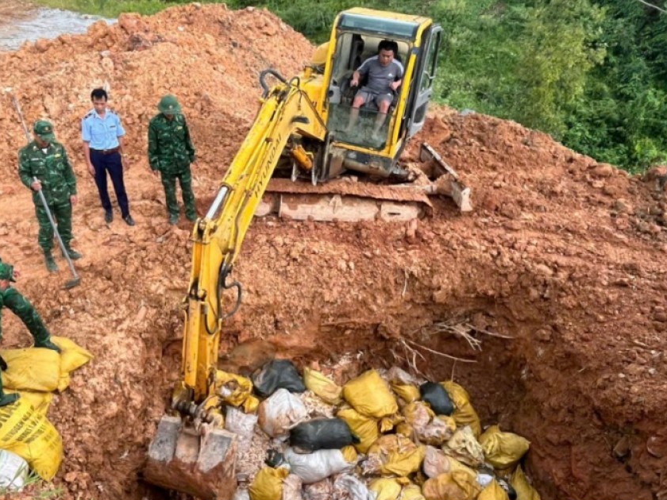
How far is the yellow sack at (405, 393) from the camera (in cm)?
600.8
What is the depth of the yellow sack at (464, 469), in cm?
544.1
